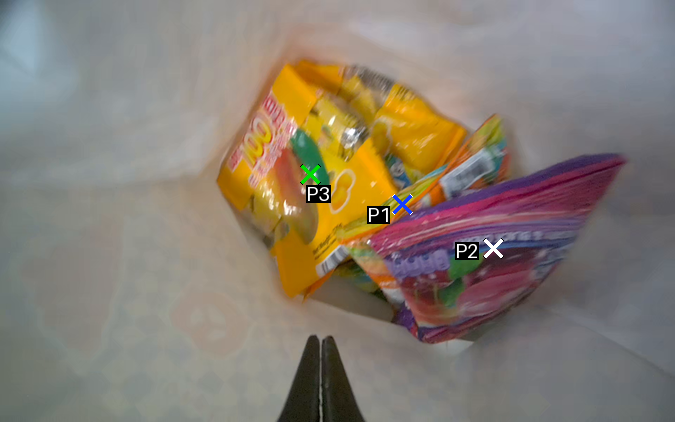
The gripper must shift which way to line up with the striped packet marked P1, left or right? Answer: right
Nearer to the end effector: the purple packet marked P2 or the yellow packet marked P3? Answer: the purple packet
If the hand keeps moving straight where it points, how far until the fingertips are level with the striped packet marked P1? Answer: 7.4 centimetres
